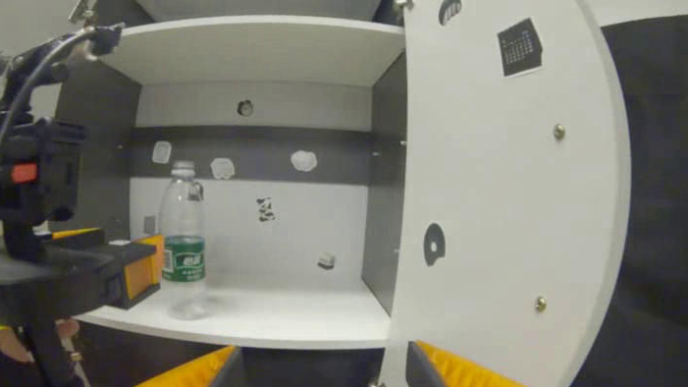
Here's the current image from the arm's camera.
**Question:** Estimate the distance from the camera to the spot at pixel (533, 218). [mm] Roughly is fine. Just the number.
**Answer:** 152

**Question:** Find the distance between the spot at pixel (345, 200) and the camera. [mm] Roughly is fine. Just the number.
**Answer:** 628

**Question:** Report the depth value at the spot at pixel (240, 278). [mm] Roughly is fine. Just the number.
**Answer:** 550

**Question:** Give the depth of the spot at pixel (226, 130) relative to the camera. [mm] Roughly is fine. Just the number.
**Answer:** 581

**Question:** Can you estimate how far the spot at pixel (533, 218) is from the spot at pixel (240, 278) (mm)? Roughly is fine. Just the number.
**Answer:** 526

**Question:** Could you estimate how far the spot at pixel (167, 180) is from the camera (mm)? Roughly is fine. Just the number.
**Answer:** 552

**Question:** Is the spot at pixel (244, 210) more than 800 millimetres from where the picture was taken?
**Answer:** Nope.

**Question:** How far does the spot at pixel (318, 167) lie from the point of view of this shot (mm)? Roughly is fine. Just the number.
**Answer:** 617

